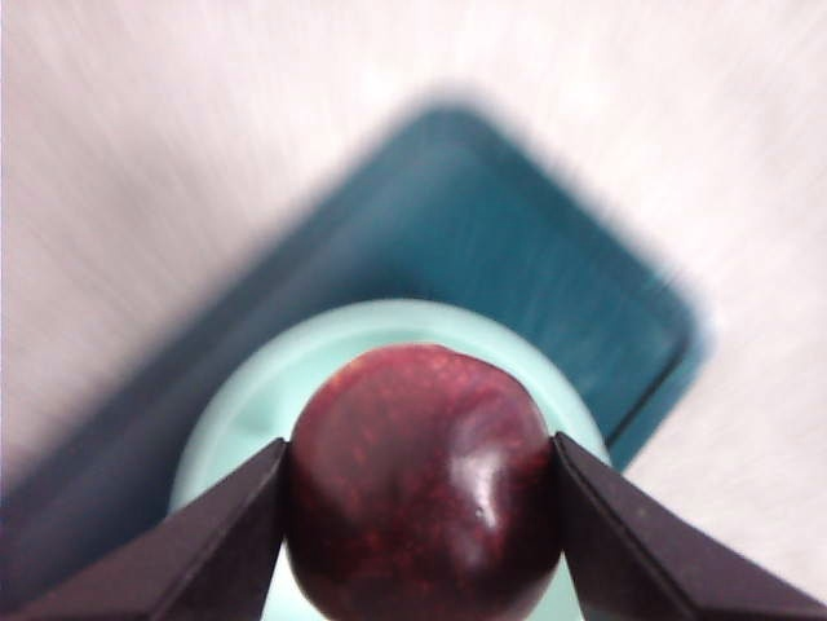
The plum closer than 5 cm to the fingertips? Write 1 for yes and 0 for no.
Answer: 1
